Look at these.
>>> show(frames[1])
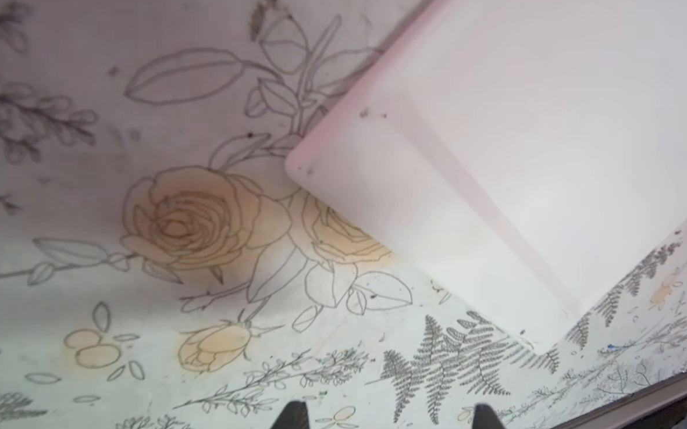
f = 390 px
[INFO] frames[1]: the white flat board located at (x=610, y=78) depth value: 10.2 centimeters
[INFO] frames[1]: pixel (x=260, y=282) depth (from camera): 10.8 centimeters
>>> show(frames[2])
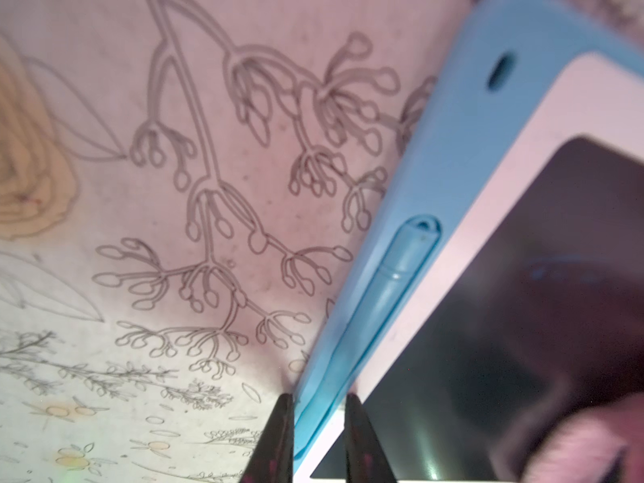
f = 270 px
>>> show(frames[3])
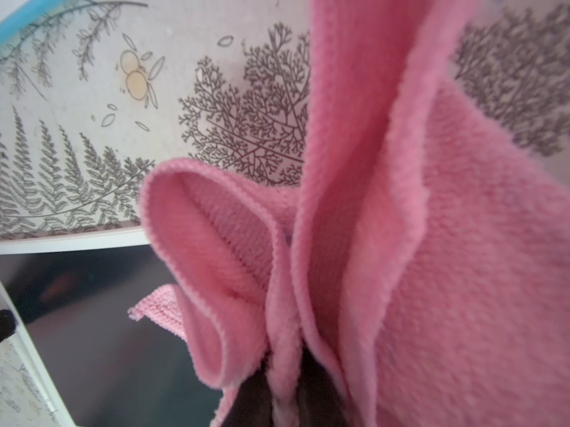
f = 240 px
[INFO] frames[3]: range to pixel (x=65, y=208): 11.9 centimeters
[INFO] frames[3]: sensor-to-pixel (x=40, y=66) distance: 9.5 centimeters
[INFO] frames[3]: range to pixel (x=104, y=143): 10.2 centimeters
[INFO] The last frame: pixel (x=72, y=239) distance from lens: 12.4 centimeters
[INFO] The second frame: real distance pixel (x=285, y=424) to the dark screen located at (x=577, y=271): 8.5 centimeters
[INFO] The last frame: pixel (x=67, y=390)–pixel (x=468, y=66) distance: 28.4 centimeters
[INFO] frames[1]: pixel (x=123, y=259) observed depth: 9.4 centimeters
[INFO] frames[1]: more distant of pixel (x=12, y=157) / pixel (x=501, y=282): pixel (x=501, y=282)
